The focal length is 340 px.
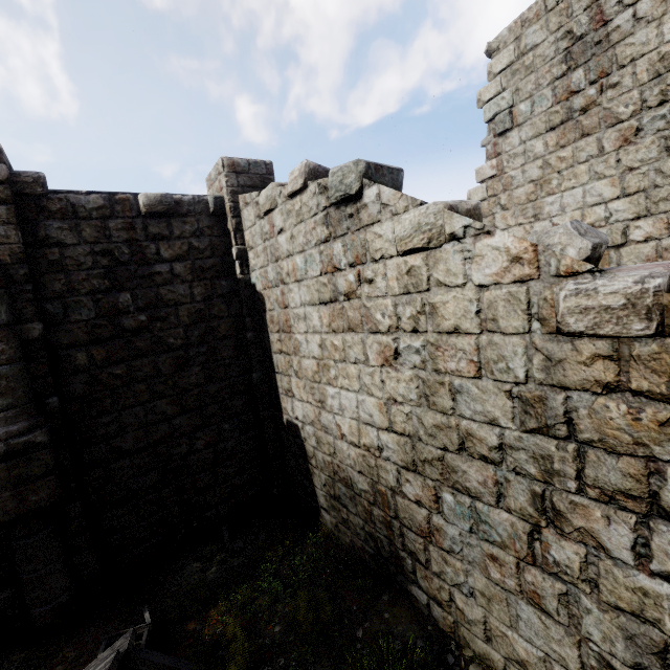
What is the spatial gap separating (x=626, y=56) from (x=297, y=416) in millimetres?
8615

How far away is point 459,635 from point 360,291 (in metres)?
4.74

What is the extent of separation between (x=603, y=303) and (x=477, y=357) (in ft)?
3.92

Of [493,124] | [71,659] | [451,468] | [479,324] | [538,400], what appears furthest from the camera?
[493,124]

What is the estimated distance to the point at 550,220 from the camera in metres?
7.08

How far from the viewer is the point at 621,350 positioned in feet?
8.23

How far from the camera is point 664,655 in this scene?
263cm

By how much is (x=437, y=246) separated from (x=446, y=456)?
2.46 m

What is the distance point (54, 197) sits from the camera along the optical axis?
618 cm

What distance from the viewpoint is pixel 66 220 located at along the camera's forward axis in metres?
6.28

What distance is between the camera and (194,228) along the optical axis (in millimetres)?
7527

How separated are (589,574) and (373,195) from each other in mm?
4458

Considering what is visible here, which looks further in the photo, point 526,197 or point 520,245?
point 526,197

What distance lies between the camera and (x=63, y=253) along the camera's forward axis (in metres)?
6.26

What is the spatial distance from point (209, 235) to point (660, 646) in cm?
884

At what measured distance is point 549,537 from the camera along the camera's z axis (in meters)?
3.20

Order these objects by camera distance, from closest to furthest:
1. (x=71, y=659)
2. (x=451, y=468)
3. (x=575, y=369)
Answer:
(x=575, y=369) → (x=451, y=468) → (x=71, y=659)

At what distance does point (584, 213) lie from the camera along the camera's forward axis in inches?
256

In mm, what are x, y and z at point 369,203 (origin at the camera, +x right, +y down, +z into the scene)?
(439, -1694, 4320)

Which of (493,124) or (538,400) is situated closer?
(538,400)

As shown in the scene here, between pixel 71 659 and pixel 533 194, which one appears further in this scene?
pixel 533 194

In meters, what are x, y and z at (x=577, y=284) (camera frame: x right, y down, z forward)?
(1.90, -0.40, 2.62)

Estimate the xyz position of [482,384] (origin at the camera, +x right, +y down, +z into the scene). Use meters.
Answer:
(1.53, 0.52, 3.48)
